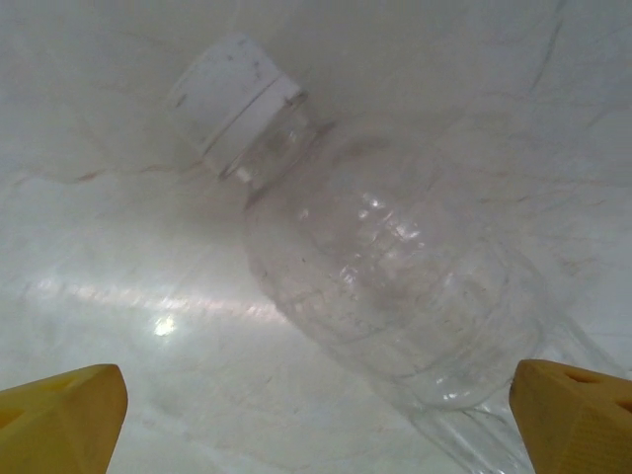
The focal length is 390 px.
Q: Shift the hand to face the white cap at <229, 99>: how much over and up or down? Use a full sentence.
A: The end effector points straight at the white cap at <229, 99> after shifting 2.9 centimetres left and 5.7 centimetres up.
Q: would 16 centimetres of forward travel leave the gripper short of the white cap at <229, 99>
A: no
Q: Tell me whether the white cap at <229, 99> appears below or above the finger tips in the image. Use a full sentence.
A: The white cap at <229, 99> appears above the finger tips in the image.
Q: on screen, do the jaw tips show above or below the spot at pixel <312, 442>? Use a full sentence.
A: In the picture, the jaw tips are above the spot at pixel <312, 442>.
